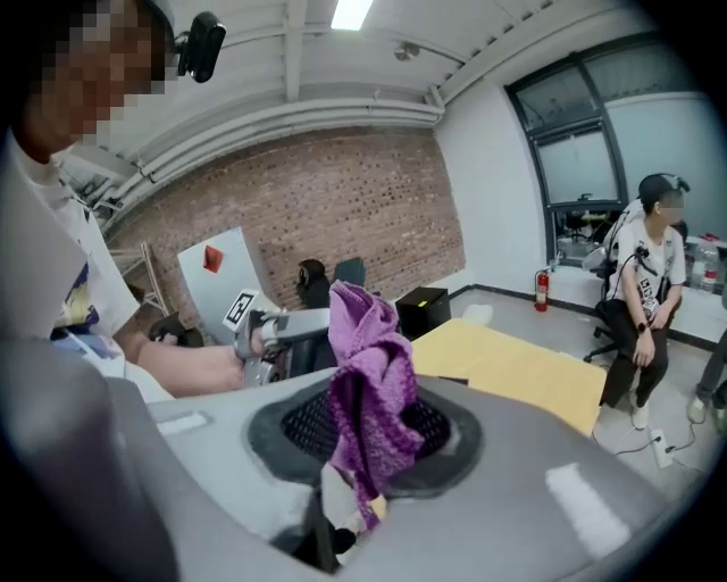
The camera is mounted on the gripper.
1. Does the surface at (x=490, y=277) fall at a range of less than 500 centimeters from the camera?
yes
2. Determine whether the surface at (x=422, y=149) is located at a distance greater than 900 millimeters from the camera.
yes
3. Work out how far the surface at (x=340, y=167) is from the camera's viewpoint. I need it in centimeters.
161.3 centimeters
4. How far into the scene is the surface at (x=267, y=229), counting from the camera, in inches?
58.5 inches
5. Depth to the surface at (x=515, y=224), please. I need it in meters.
1.509 meters
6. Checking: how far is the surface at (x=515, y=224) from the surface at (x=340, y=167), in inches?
79.5 inches
